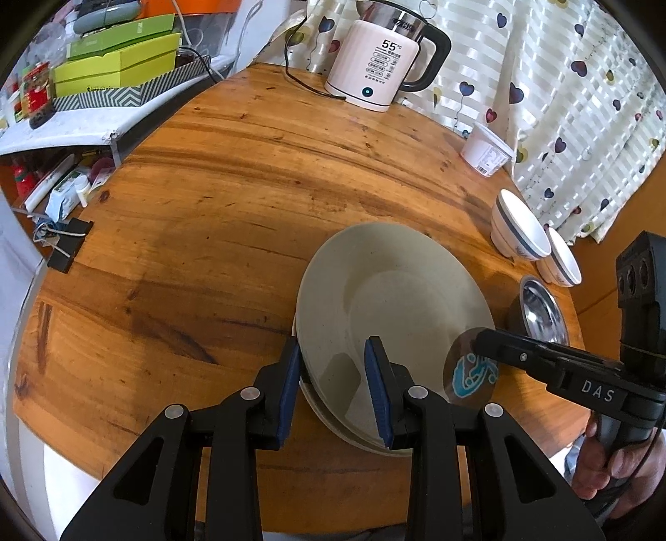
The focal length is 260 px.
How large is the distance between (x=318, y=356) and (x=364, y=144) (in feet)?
1.006

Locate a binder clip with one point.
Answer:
(67, 246)

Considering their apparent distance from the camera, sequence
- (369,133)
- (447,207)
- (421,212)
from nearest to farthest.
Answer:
(421,212), (447,207), (369,133)

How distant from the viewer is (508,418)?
5.7 cm

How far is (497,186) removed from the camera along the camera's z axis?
0.466m

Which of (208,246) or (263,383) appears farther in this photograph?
(208,246)

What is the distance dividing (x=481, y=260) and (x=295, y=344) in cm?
26.5

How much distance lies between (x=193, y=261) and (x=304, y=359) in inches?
4.29

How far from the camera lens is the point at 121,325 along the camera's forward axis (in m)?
0.121

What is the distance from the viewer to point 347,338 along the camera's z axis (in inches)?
5.37

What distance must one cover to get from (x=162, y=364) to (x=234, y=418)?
0.300ft

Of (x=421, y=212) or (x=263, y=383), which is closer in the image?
(x=263, y=383)

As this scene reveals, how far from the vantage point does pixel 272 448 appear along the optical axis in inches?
2.61

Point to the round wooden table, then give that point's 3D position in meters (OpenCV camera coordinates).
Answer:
[208, 208], at (-0.100, -0.057, 0.186)

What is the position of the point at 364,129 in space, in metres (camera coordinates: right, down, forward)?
(0.053, -0.236, 0.353)

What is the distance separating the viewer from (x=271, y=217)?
0.202 m

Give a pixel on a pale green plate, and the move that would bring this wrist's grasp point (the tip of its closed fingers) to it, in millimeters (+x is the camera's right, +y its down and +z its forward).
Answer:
[396, 300], offset (44, -20, 39)

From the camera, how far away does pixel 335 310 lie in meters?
0.140

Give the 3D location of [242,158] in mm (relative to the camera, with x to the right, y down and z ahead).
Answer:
(-90, -122, 228)

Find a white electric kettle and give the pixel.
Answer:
(375, 58)

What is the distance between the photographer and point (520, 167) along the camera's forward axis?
63.1cm
